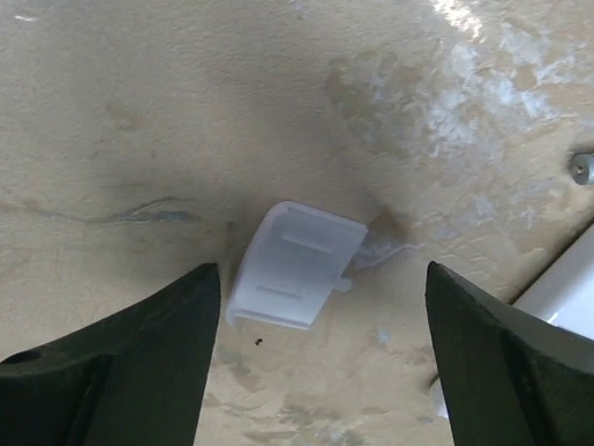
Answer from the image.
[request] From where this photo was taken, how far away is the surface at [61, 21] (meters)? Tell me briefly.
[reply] Roughly 0.109 metres from the viewpoint.
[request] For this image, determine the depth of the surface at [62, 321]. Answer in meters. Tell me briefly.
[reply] Roughly 0.160 metres from the viewpoint.
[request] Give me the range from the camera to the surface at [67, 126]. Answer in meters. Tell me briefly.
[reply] About 0.123 metres.
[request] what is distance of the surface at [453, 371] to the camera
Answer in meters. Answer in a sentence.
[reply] The depth is 0.114 metres.
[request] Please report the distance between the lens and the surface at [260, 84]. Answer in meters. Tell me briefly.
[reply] About 0.122 metres.
